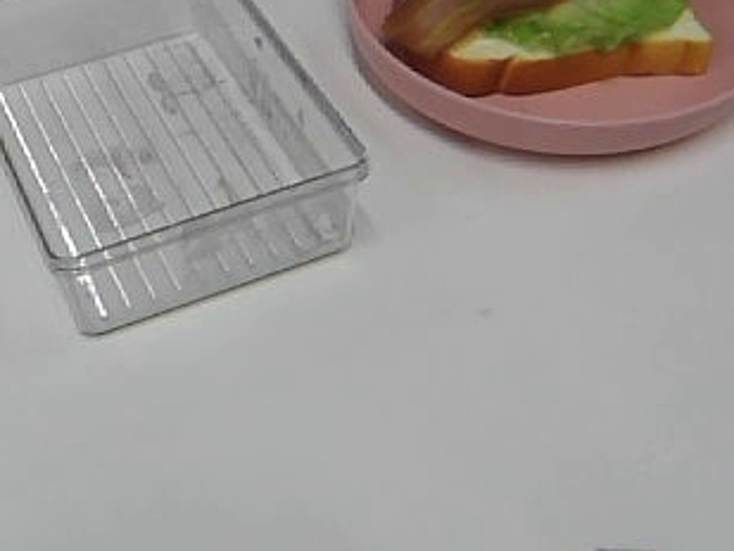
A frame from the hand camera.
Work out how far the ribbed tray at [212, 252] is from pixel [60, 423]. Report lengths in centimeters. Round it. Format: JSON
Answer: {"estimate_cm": 9}
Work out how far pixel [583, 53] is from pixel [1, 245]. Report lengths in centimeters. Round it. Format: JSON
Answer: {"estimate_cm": 28}
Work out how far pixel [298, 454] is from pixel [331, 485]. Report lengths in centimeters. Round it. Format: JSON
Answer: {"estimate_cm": 2}
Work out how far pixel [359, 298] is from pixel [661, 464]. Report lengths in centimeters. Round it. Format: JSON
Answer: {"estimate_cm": 13}
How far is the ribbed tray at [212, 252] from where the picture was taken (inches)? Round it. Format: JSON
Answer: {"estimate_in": 18}
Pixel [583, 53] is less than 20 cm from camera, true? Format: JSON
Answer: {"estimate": false}
